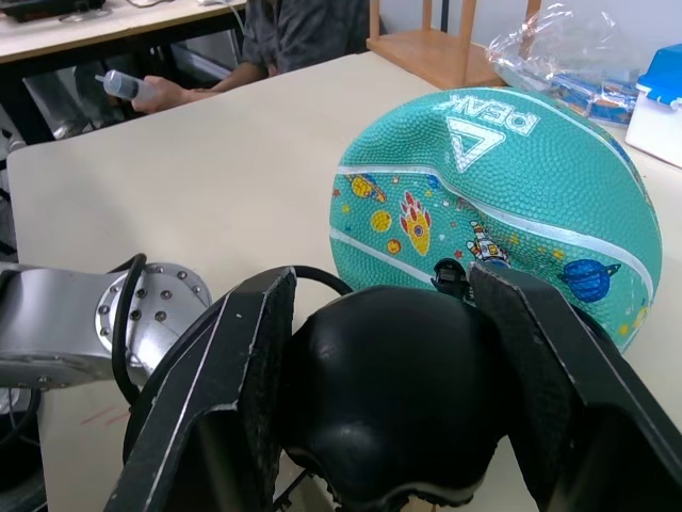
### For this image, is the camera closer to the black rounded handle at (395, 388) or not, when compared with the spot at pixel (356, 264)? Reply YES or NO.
YES

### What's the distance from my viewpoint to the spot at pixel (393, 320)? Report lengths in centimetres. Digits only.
7.8

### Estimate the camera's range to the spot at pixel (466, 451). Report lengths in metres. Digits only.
0.066

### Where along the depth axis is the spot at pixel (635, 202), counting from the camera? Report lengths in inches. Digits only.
6.9

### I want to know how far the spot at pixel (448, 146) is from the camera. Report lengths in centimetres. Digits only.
19.3

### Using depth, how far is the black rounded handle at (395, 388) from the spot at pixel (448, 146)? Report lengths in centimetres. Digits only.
14.9

